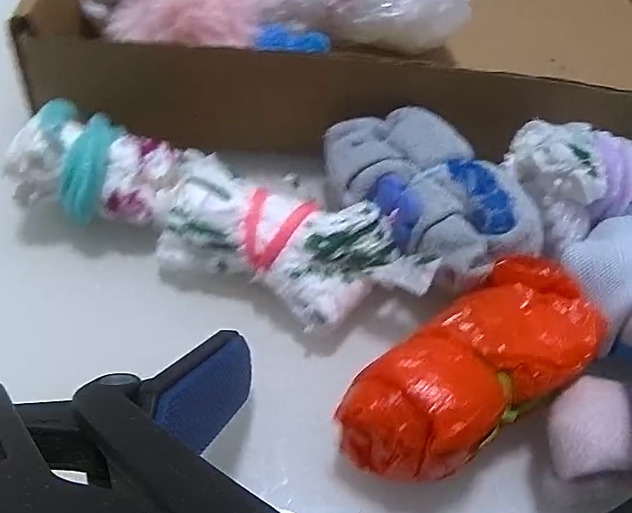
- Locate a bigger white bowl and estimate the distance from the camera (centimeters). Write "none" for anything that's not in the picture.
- none
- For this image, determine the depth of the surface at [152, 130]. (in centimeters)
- 21.4 centimeters
